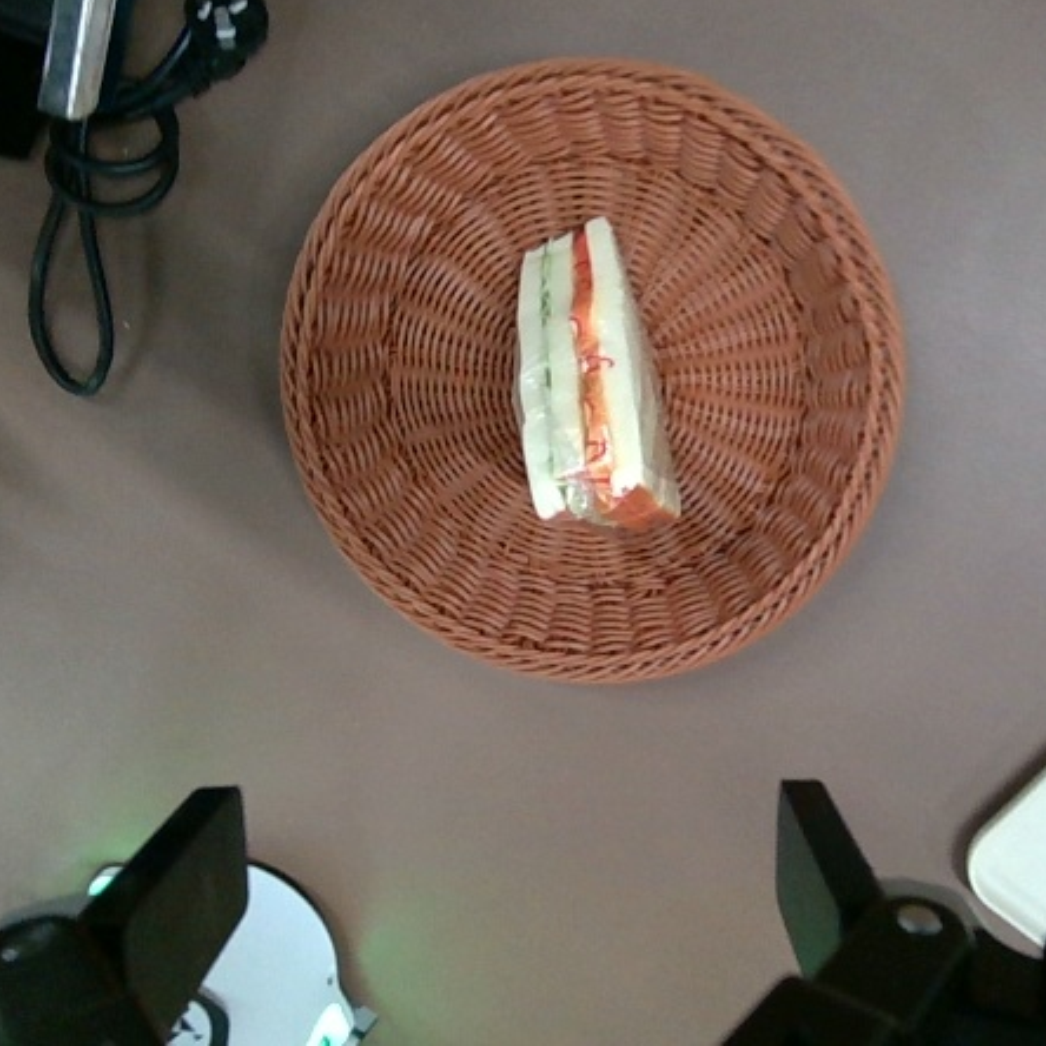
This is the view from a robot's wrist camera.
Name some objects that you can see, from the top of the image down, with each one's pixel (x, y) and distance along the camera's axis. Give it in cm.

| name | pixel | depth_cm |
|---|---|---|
| brown wicker basket | [764, 293] | 44.6 |
| wrapped sandwich | [592, 415] | 37.3 |

